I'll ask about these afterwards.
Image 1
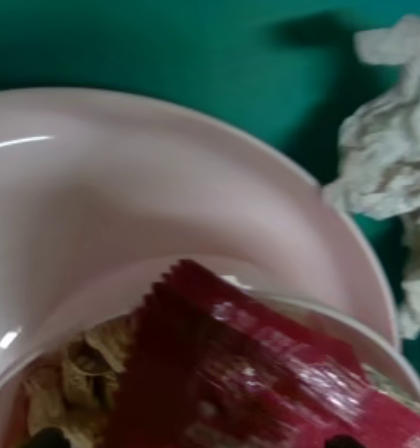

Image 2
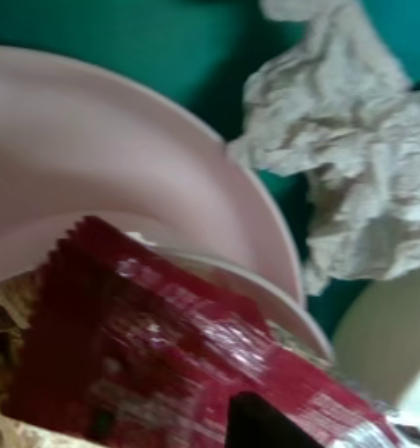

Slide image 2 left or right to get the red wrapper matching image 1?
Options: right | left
right
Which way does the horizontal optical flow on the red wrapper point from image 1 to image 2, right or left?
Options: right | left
left
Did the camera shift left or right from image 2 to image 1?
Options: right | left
left
